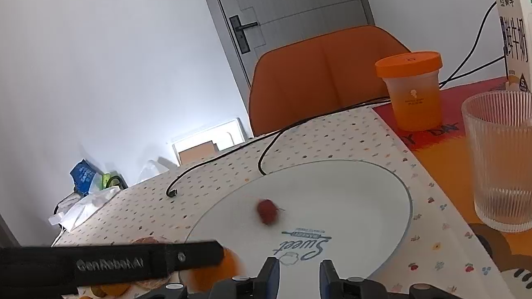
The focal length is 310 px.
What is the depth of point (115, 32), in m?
1.424
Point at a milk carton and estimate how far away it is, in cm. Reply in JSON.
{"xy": [529, 4], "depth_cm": 22.1}
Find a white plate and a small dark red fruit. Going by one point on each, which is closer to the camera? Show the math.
White plate: pixel (348, 212), depth ≈ 28.4 cm
Small dark red fruit: pixel (268, 211), depth ≈ 31.8 cm
Depths: 28.4 < 31.8
Answer: white plate
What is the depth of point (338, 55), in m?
0.770
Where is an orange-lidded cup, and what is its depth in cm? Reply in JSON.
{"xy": [409, 76], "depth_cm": 37.8}
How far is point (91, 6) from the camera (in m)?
1.305
